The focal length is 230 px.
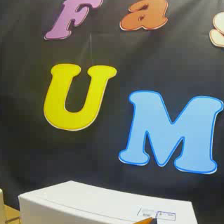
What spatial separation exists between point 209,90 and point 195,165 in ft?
1.013

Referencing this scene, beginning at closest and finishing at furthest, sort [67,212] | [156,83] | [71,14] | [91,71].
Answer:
[67,212]
[156,83]
[91,71]
[71,14]

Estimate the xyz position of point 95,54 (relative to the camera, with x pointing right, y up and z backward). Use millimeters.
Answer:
(-89, 276, -984)

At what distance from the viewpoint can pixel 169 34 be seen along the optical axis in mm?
885

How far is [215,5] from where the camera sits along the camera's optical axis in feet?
2.824

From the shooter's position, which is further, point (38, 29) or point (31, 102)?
point (38, 29)

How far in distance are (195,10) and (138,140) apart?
0.677 metres

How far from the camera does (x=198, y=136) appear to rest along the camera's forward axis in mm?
725

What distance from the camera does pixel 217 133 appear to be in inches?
27.75

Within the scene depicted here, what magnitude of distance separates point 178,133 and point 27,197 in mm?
535

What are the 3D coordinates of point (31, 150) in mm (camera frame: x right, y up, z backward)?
(-363, -170, -943)

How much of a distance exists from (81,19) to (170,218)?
107.3 cm

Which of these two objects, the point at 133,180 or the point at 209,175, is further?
the point at 133,180

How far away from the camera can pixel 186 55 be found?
0.827 m

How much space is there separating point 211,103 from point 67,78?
60.8 centimetres

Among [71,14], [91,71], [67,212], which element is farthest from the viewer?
[71,14]

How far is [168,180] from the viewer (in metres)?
0.726

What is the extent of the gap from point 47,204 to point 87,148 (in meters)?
0.426

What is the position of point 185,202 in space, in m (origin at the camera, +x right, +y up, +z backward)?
(0.184, -0.287, -0.566)

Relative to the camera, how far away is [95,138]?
33.90 inches

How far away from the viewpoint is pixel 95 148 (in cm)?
85.0

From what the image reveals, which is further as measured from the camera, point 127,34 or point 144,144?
point 127,34

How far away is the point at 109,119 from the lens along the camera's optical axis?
86.3 cm
